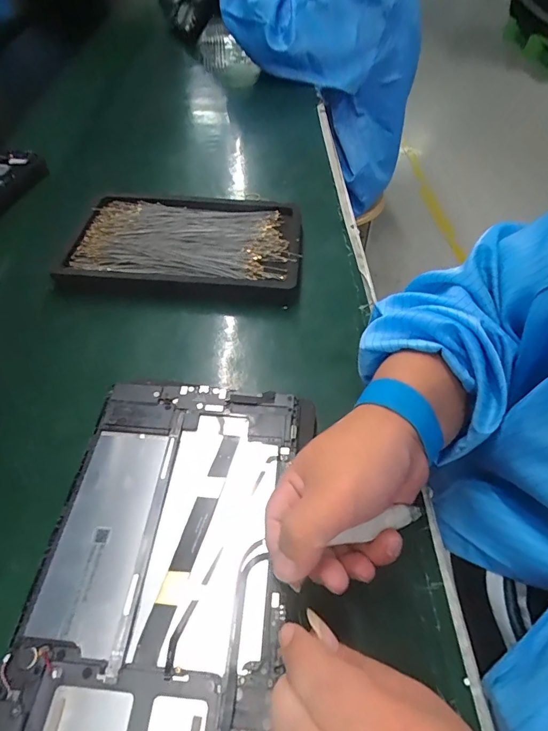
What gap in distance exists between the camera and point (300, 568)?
20.6 cm

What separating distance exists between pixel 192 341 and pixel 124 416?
0.121 metres

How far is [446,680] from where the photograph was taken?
238mm

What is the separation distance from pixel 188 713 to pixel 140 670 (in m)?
0.033

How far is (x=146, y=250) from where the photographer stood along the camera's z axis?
17.59 inches

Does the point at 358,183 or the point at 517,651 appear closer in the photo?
the point at 517,651

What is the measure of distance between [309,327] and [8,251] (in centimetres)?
43.8

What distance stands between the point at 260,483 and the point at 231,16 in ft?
2.923

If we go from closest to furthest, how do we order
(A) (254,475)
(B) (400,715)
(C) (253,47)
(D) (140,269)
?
(B) (400,715) < (A) (254,475) < (D) (140,269) < (C) (253,47)

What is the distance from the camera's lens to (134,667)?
0.229m

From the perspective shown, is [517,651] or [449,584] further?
[449,584]

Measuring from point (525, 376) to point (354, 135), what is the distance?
2.752 ft

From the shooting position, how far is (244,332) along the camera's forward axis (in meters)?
0.413

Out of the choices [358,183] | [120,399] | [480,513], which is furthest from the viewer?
[358,183]

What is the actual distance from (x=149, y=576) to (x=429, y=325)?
0.222m

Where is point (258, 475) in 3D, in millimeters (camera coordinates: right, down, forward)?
(-11, 77, 299)

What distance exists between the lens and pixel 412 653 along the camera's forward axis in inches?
9.66

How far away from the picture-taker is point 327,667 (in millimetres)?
174

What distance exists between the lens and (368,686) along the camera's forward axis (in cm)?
16.7

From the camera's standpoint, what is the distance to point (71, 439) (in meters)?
0.329

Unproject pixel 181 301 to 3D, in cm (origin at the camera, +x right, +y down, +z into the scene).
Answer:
(-9.1, -6.3, 42.0)

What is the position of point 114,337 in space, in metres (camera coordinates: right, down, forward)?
(-0.153, -0.027, 0.412)
